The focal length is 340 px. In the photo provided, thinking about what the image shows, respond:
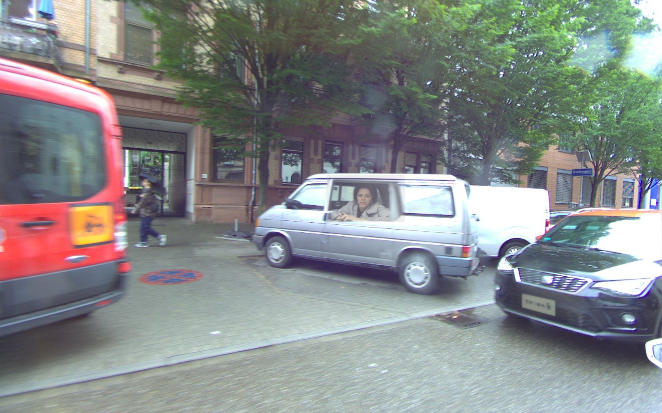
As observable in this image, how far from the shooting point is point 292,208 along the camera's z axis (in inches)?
268

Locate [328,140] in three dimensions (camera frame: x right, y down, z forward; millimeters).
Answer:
(-230, -3038, 15589)

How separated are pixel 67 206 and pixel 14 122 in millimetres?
747

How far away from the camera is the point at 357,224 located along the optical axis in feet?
20.1

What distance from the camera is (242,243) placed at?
9148 millimetres

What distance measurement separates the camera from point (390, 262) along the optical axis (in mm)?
5927

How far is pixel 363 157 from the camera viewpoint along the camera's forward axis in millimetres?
16695

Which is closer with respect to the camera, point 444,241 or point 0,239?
point 0,239

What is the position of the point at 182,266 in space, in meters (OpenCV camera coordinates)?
(-2.86, 1.04, 6.42)

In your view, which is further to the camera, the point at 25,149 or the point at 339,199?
the point at 339,199

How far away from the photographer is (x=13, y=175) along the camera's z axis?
2.76 m

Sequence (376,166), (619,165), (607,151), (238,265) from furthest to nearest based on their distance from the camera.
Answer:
(619,165) > (607,151) > (376,166) > (238,265)

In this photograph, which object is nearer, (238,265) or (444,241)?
(444,241)

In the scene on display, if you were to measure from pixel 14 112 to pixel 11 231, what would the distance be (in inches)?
36.2

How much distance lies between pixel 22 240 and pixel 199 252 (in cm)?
499

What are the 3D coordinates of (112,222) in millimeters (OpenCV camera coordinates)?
(-2210, 131, 3397)

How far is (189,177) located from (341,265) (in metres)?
9.06

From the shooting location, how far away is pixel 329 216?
6.40 m

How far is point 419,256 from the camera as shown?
5.77 m

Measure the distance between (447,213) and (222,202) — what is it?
9932 mm

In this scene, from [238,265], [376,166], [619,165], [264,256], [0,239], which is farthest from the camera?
[619,165]

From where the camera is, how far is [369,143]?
1655cm

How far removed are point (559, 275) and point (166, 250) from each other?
7.60m
